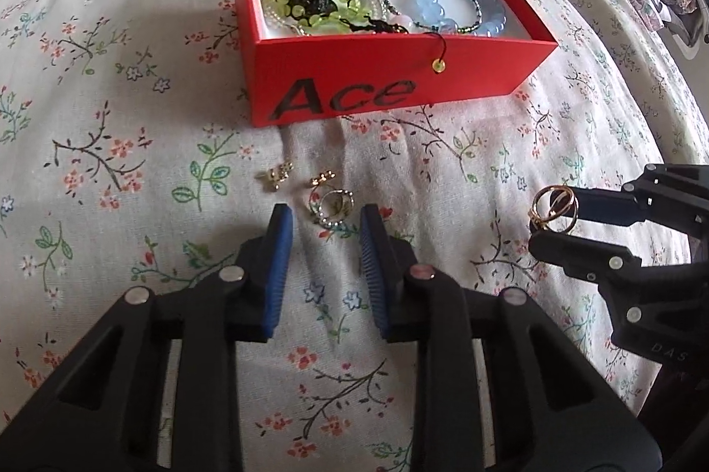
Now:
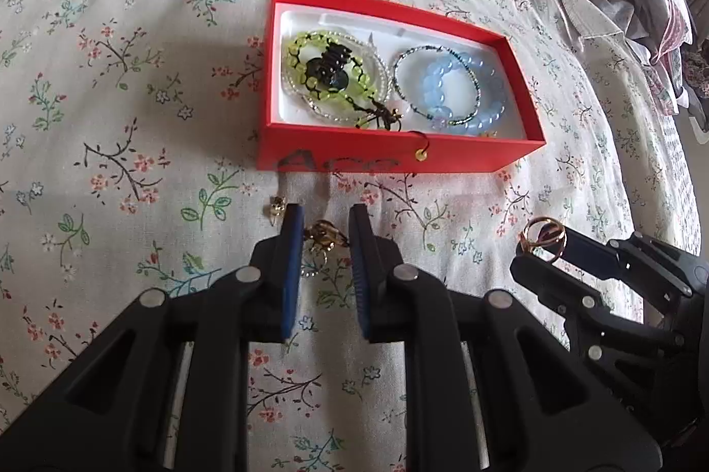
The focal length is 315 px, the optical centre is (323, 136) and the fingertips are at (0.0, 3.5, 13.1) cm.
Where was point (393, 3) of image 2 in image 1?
out of view
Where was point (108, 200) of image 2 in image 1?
[85, 197]
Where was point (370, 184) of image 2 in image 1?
[386, 120]
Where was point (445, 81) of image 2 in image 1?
out of view
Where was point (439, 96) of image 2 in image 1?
[438, 10]
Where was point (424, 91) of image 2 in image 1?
[420, 10]
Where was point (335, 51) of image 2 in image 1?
out of view
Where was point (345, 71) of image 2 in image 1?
out of view
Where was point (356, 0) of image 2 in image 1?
out of view
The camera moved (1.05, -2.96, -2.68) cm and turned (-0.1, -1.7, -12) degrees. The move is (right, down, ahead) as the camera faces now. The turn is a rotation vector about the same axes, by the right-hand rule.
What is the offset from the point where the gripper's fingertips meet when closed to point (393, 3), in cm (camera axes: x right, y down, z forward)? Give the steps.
Same point in image 1: out of view, so can't triangulate
Estimated depth ≈ 18.0 cm
Right of the camera ≈ 4.3 cm
Down from the camera ≈ -8.3 cm
From the fingertips = (right, down, depth) - fingertips = (4.3, -8.3, 18.0) - (0.0, 3.5, 13.1) = (4.3, -11.8, 4.9) cm
Would closing now pinch that exact spot? no
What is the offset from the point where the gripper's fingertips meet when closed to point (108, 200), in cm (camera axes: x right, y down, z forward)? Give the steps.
Same point in image 1: (85, 197)
Lens distortion: too large to triangulate
Estimated depth ≈ 13.9 cm
Right of the camera ≈ -11.7 cm
Down from the camera ≈ 3.4 cm
From the fingertips = (right, down, depth) - fingertips = (-11.7, 3.4, 13.9) - (0.0, 3.5, 13.1) = (-11.7, -0.1, 0.8) cm
Would closing now pinch that exact spot? no
